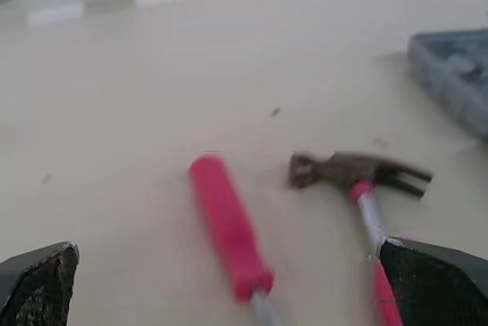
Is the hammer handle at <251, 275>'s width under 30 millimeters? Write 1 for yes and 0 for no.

1

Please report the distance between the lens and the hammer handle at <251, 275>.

About 197 millimeters

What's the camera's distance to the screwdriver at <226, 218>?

About 220 millimeters

